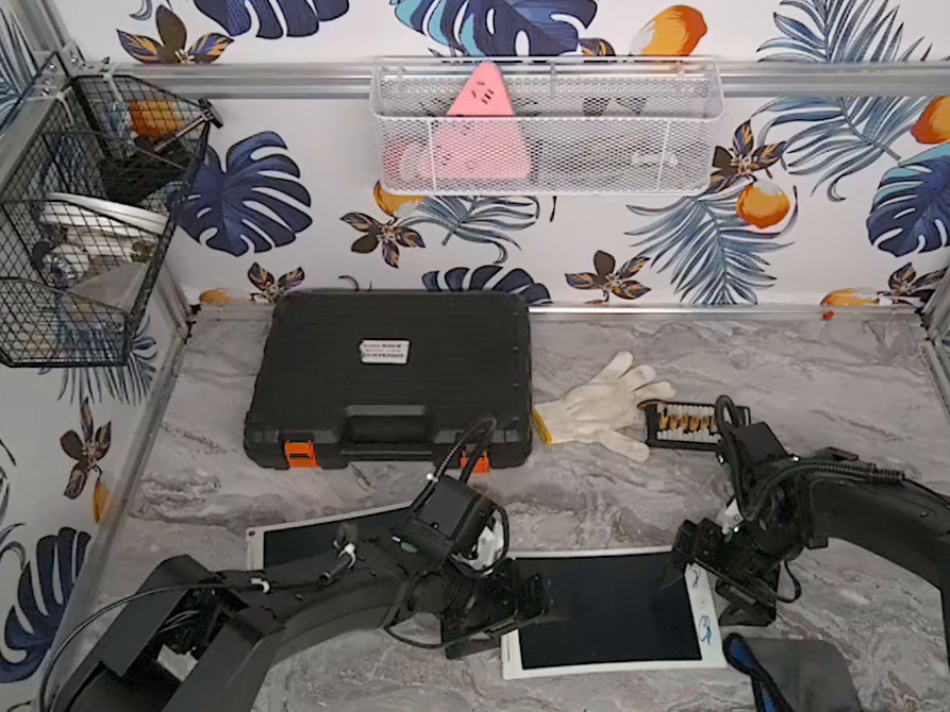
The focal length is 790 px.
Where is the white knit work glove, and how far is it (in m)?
(606, 408), 1.121 m
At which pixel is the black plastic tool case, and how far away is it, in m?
(396, 377), 1.072 m
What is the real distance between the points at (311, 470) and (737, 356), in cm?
63.9
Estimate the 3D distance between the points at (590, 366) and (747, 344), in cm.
24.4
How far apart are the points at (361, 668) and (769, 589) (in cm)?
45.8
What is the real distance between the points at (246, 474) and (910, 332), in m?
1.006
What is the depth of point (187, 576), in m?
0.495
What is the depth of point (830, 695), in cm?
83.9
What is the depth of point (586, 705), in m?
0.867
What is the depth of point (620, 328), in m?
1.233
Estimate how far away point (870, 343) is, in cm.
120.7
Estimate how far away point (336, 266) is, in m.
1.228
